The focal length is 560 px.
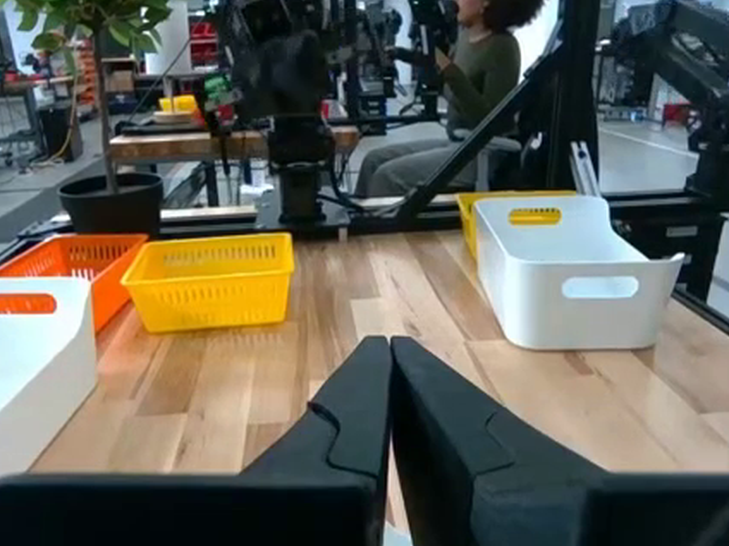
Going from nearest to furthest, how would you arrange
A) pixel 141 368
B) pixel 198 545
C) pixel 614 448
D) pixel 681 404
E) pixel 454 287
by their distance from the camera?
1. pixel 198 545
2. pixel 614 448
3. pixel 681 404
4. pixel 141 368
5. pixel 454 287

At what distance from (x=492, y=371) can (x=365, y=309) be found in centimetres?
15.9

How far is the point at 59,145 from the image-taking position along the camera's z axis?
5503 millimetres

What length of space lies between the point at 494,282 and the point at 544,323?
0.269ft

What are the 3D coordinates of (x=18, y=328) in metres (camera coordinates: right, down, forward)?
(-0.291, 0.047, 0.455)

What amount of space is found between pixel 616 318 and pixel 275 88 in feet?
1.302

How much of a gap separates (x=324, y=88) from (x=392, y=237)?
266 millimetres

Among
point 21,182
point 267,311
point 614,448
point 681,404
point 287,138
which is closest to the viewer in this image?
point 614,448

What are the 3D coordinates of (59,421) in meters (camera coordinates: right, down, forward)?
(-0.219, 0.107, 0.390)

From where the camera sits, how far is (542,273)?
441 millimetres

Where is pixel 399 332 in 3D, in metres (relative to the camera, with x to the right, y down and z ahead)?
(0.033, 0.056, 0.527)

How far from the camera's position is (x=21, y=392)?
0.341 metres

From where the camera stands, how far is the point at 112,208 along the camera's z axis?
639 millimetres

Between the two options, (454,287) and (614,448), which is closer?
(614,448)

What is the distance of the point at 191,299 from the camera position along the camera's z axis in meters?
0.521

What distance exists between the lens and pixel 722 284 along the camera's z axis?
2.923 metres

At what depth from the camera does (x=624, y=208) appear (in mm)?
826

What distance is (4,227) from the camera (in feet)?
12.079

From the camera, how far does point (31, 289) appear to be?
1.468 feet

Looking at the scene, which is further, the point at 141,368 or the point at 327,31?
the point at 327,31

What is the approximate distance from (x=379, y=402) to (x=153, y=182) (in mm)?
719

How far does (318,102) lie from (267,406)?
0.329m

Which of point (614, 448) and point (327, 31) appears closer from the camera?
point (614, 448)
